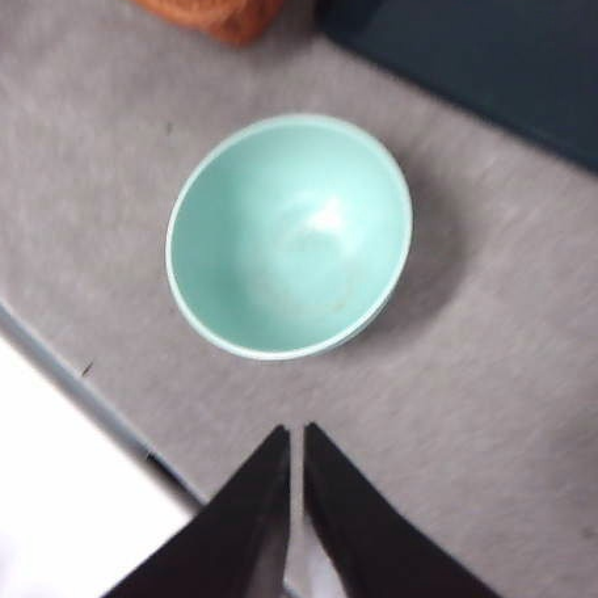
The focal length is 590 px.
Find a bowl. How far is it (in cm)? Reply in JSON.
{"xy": [290, 239], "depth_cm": 33.2}
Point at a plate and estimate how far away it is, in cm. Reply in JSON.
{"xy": [546, 70], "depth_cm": 31.9}
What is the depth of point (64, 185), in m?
0.39
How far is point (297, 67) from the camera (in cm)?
36.7
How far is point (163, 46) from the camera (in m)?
0.40
